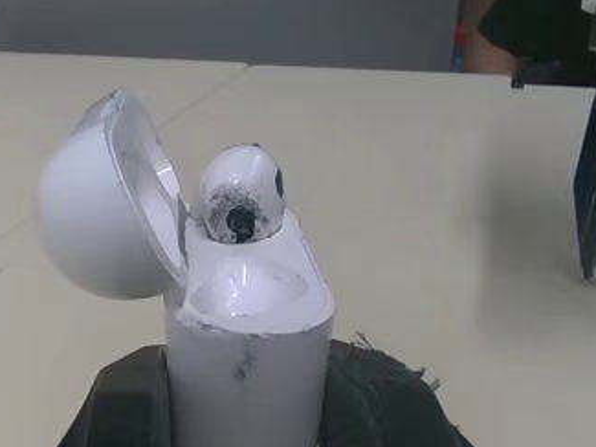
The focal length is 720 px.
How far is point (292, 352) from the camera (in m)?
0.08
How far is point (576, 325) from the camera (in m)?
0.26
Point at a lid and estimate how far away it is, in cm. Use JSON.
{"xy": [109, 189], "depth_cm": 7.8}
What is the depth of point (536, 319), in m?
0.26
